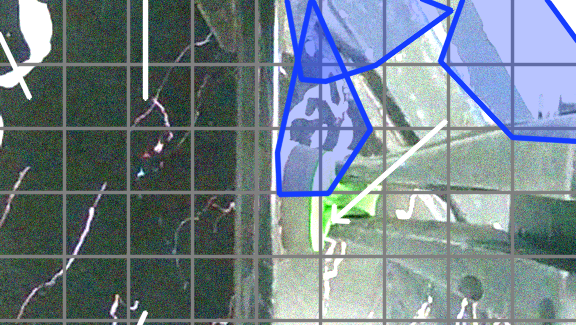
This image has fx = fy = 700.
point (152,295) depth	254 mm
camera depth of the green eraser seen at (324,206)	255 mm
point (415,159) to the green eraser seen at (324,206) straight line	39 mm
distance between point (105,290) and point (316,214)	77 mm
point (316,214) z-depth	243 mm
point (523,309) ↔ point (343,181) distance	80 mm
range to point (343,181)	255 mm
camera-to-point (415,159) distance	234 mm
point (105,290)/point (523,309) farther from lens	point (105,290)
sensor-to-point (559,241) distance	207 mm
